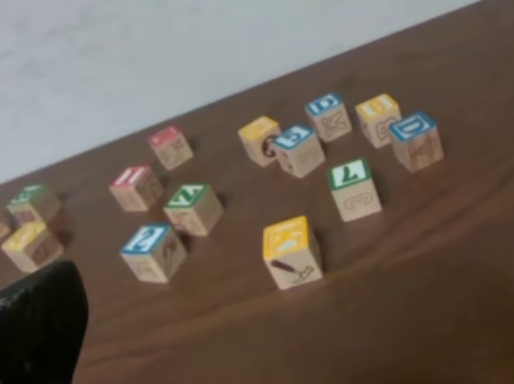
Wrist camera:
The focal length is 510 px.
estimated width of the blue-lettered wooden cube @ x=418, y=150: 3.3 cm
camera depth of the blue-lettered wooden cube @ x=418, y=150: 39.1 cm
